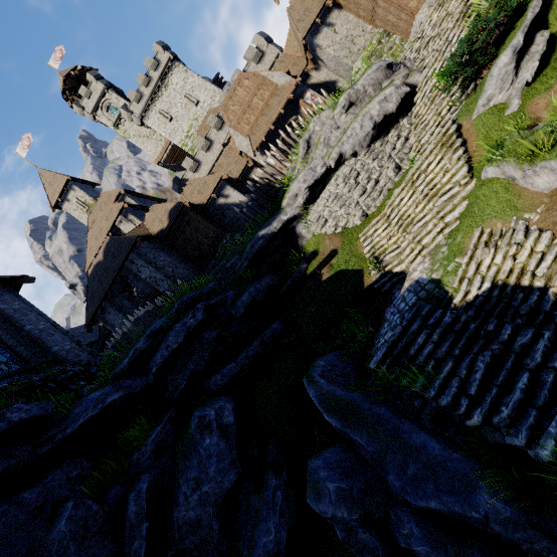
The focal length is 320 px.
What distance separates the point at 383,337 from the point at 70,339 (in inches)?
537

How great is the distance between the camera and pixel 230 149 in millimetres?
29210

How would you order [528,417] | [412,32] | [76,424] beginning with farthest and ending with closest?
[412,32] > [76,424] > [528,417]

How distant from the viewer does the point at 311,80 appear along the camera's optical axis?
85.2ft

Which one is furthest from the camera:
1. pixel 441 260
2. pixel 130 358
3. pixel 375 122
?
pixel 375 122

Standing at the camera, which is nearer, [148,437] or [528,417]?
[528,417]

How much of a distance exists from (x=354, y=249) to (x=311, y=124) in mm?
6992

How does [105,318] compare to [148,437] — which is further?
[105,318]

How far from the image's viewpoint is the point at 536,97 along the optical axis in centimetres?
795

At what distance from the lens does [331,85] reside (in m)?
25.5

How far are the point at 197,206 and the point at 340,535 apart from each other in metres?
21.7

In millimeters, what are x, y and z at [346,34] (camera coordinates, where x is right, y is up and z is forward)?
(4881, 17437, 22294)

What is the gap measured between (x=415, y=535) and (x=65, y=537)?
767 cm

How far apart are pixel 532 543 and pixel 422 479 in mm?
1648

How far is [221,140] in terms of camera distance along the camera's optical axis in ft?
131

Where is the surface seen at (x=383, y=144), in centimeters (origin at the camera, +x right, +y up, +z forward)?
(507, 647, 1508)

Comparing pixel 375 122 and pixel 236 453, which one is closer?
pixel 236 453

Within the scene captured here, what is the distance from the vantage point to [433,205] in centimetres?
1036

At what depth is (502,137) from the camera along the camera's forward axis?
827 cm

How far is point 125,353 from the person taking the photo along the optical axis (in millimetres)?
12079

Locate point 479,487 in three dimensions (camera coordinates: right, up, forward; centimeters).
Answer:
(332, -343, 530)

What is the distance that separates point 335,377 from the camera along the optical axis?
8.67 meters

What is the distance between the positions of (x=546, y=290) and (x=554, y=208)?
194cm
